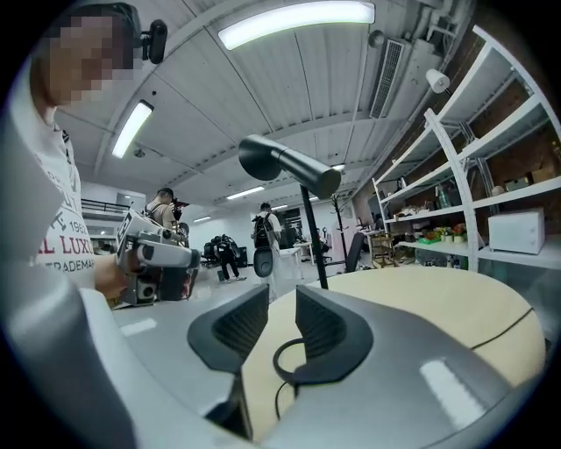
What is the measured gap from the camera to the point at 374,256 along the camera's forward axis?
3.001 meters

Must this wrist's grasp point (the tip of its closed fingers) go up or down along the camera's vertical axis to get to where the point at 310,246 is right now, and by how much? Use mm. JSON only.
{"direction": "down", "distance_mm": 769}

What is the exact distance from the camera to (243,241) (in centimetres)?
485.2

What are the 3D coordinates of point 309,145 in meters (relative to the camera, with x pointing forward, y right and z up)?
(2.615, 0.599, 1.653)

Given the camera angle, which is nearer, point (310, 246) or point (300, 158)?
point (300, 158)

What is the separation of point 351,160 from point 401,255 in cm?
283.2

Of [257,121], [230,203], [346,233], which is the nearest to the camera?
[257,121]

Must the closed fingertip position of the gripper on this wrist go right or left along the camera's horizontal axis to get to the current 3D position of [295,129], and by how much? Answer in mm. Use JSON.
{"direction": "right", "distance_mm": 233}

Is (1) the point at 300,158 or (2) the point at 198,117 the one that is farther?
(2) the point at 198,117

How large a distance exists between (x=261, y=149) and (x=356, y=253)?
1.186m

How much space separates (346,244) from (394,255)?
3.868 feet

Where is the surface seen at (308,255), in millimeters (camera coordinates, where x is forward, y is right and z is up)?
(4419, 889, -1198)

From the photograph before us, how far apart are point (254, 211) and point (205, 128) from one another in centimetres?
339.7

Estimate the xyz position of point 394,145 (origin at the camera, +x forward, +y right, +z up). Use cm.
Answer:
(206.0, 238.8, 161.0)

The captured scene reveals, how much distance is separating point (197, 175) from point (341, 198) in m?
4.963

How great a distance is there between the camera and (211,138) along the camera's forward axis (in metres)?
1.916

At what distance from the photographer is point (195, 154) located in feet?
7.209

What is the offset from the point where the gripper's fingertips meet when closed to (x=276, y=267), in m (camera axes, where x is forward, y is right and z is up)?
(2.019, -0.090, -0.732)

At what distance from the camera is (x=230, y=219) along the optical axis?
497.7 cm

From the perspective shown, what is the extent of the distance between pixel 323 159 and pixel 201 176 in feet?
10.582

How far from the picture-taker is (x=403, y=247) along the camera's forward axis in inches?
79.53

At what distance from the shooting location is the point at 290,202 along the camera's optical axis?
487.4 cm

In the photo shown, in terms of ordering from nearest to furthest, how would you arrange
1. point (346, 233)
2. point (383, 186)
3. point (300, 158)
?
point (300, 158) → point (346, 233) → point (383, 186)

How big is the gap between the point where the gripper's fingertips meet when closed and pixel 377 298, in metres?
0.610

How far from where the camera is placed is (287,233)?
4.465 meters

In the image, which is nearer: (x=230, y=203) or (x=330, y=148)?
(x=330, y=148)

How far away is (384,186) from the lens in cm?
274.5
